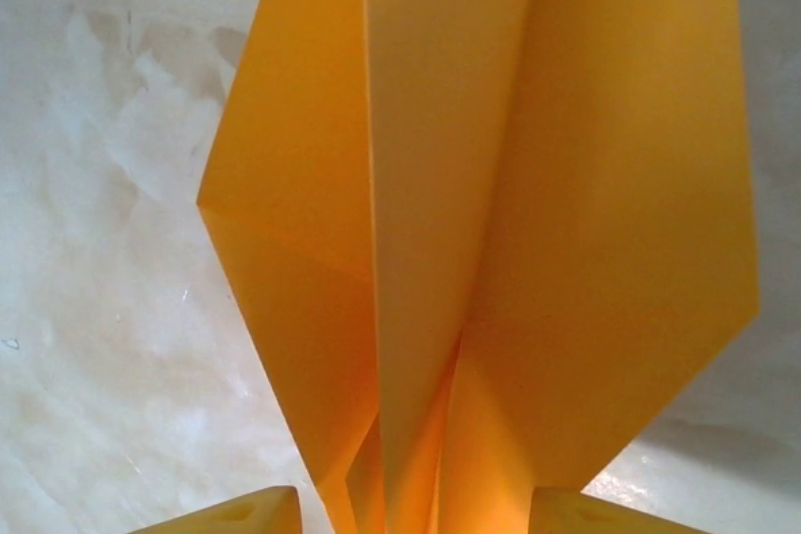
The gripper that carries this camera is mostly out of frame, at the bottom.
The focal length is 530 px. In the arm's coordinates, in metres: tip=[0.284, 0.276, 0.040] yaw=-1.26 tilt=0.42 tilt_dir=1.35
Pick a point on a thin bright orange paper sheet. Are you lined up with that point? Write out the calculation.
Thin bright orange paper sheet: at (501, 258)
Going straight down, the gripper lands at: (416, 513)
Offset right in the image ≈ 0.011 m
Offset up in the image ≈ 0.043 m
Image right, in the arm's axes = (cos(yaw), sin(yaw)) = (cos(-1.26), sin(-1.26)) = (0.306, -0.952)
Image up, in the arm's axes = (-sin(yaw), cos(yaw)) = (0.952, 0.306)
Move = offset right * image right + offset up * image up = 0.011 * (0.306, -0.952) + 0.043 * (0.952, 0.306) = (0.044, 0.003) m
Target = tip + move = (0.284, 0.276) + (0.044, 0.003) = (0.328, 0.279) m
Length of the move = sqrt(0.044^2 + 0.003^2) = 0.044 m
Lined up (within 0.02 m)? 0.044 >= 0.02, so no
